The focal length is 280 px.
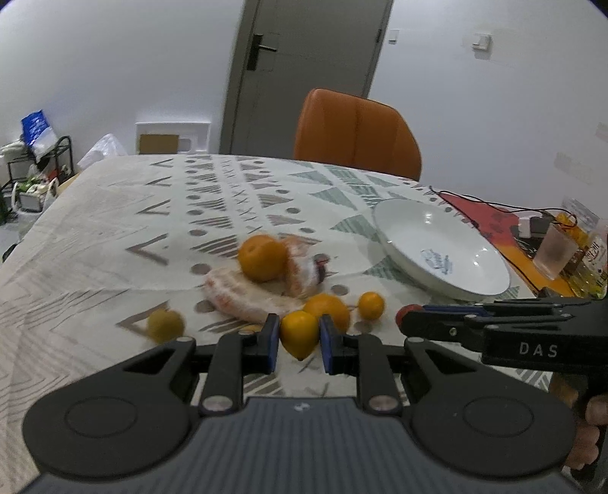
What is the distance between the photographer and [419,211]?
0.392m

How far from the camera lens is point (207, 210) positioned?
31.8 centimetres

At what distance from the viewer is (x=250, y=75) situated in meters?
1.356

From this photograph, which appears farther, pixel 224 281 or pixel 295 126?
pixel 295 126

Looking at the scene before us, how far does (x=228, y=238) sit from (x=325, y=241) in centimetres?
10.8

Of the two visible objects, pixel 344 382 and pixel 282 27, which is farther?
pixel 282 27

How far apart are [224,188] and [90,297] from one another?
0.791 ft

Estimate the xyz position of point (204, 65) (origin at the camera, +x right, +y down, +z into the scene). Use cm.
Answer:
(-53.7, -104.4, 124.4)

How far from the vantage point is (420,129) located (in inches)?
48.14

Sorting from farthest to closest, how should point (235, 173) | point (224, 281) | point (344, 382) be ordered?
1. point (235, 173)
2. point (224, 281)
3. point (344, 382)

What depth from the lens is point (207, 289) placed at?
8.43 inches

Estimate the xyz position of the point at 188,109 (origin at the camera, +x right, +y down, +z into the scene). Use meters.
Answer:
(-0.646, -0.825, 1.376)

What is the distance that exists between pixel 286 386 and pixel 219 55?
1653 millimetres

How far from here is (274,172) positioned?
463mm

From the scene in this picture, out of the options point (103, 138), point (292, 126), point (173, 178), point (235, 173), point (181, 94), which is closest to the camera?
point (173, 178)

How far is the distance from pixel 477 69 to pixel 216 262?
1.256 metres

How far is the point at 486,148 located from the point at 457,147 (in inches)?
6.25

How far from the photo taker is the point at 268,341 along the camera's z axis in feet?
0.337

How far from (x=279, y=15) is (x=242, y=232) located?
1580mm

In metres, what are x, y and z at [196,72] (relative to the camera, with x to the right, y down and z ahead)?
(-0.582, -1.010, 1.257)

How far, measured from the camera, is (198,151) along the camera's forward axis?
59.89 inches

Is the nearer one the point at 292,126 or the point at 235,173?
the point at 235,173

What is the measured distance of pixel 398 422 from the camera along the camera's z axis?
52 mm
